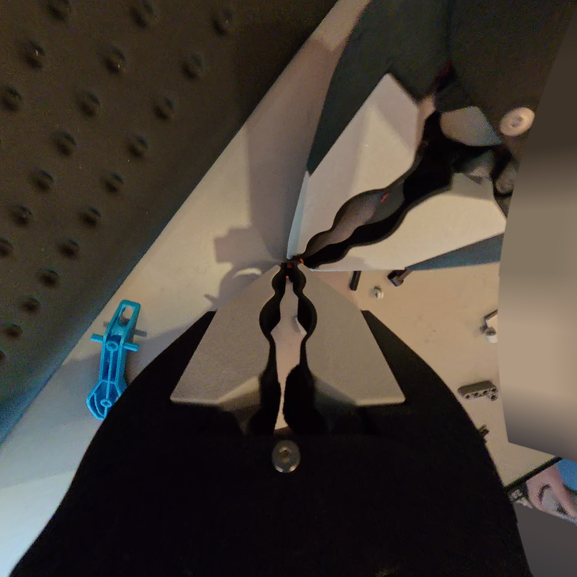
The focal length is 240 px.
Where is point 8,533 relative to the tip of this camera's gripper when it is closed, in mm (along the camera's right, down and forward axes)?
(-258, 240, 70)

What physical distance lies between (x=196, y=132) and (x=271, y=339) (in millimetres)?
108

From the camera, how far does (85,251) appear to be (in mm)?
130

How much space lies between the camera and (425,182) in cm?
9.1

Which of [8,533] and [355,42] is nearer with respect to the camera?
[355,42]

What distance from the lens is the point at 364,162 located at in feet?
0.28

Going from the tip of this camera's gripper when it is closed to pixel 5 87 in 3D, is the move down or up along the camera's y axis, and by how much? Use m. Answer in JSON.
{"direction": "up", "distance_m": 0.072}

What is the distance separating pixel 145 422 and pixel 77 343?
0.16 meters

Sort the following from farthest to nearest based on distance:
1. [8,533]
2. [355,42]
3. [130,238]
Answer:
[8,533] > [130,238] > [355,42]

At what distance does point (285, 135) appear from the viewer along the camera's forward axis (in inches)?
5.42

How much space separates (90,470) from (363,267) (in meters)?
0.12

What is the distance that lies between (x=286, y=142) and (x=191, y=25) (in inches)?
2.39

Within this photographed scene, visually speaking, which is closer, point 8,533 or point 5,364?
point 5,364

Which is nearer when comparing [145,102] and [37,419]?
[145,102]

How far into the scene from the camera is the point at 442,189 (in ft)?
0.27

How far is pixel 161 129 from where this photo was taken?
11.5cm

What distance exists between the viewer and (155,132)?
11.5 cm

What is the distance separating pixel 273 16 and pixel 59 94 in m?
0.10

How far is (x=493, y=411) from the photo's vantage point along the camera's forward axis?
0.23 m

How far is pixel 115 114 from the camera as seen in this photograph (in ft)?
0.36

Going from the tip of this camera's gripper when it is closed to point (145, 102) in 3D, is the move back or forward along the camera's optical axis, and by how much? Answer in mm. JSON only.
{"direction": "back", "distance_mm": 42}

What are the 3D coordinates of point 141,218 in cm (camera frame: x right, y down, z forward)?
(-8.0, -3.8, 13.1)

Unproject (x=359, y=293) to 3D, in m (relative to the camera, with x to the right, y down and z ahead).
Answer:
(0.051, 0.004, 0.175)

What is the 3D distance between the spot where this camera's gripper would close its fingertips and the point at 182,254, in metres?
0.07

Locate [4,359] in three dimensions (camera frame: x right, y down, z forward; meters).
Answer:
(-0.170, 0.042, 0.145)

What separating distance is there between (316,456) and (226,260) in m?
0.13

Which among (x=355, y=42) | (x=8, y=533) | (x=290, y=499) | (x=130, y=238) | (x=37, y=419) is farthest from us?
(x=8, y=533)
